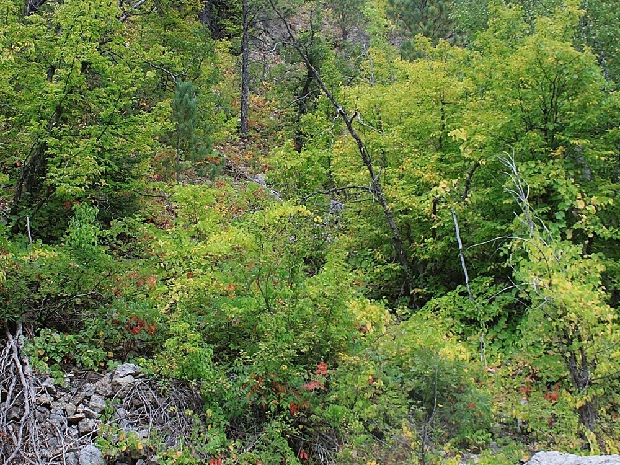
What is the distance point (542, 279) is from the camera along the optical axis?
4.68 m

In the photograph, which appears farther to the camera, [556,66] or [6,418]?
[556,66]

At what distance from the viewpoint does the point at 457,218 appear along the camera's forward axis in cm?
784

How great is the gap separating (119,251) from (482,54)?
314 inches

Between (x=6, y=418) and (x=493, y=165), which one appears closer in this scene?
(x=6, y=418)

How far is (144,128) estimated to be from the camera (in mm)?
8039

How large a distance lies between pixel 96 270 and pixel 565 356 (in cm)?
487

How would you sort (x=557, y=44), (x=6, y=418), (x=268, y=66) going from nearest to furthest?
(x=6, y=418) → (x=557, y=44) → (x=268, y=66)

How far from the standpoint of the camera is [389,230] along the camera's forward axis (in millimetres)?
8602

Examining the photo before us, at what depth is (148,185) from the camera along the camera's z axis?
8883 millimetres

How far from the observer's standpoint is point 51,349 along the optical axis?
4.81 m

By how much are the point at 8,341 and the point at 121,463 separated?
1647 mm

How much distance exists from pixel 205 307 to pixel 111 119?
3936 mm

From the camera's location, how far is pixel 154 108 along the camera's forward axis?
27.8 feet

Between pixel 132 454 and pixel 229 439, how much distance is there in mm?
850

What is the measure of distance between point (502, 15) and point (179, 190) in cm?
693

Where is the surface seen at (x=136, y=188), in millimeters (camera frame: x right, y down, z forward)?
(-2938, -741, 8594)

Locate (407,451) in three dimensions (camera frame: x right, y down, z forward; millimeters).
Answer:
(843, 1905, 4406)

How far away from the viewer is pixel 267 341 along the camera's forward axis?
4879 mm

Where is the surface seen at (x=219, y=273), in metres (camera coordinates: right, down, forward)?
(-0.99, 0.45, 5.54)

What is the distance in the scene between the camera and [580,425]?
4.61 metres

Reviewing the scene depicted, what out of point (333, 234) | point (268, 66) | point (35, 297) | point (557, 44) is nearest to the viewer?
point (35, 297)
